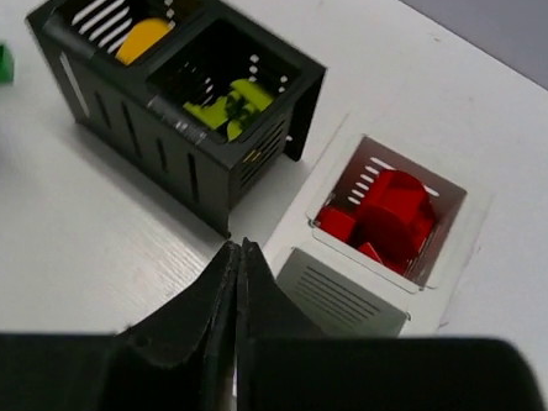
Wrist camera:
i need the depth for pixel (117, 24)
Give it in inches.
15.6 in
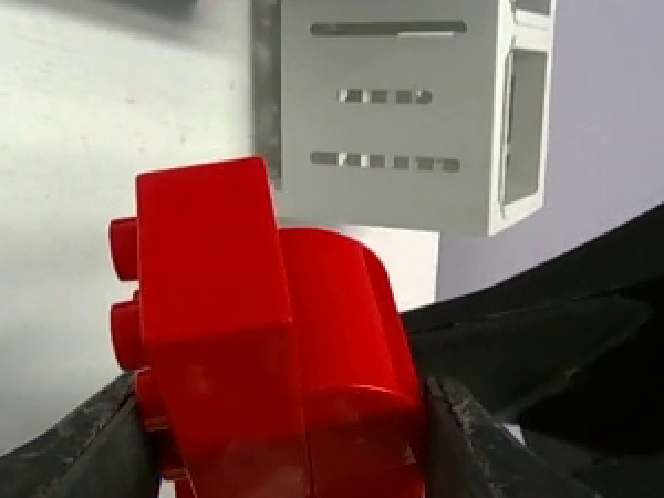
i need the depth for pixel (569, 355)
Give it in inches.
7.4 in
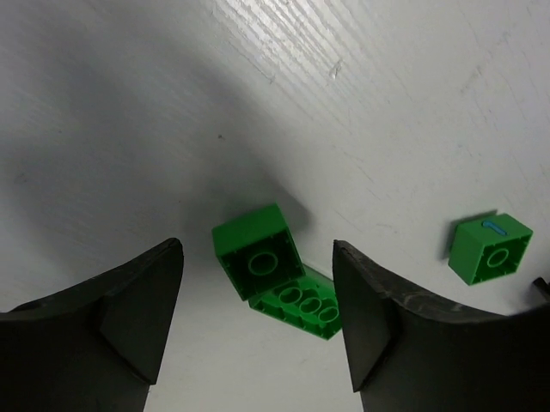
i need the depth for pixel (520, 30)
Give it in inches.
5.5 in
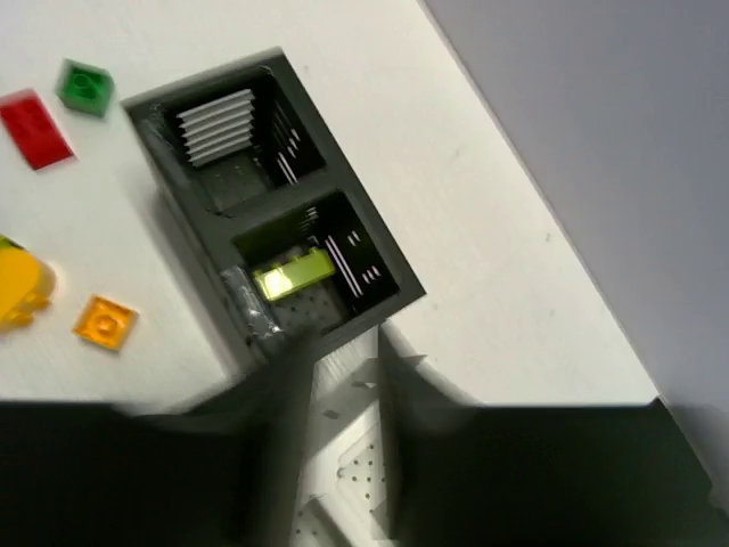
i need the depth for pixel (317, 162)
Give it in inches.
11.6 in
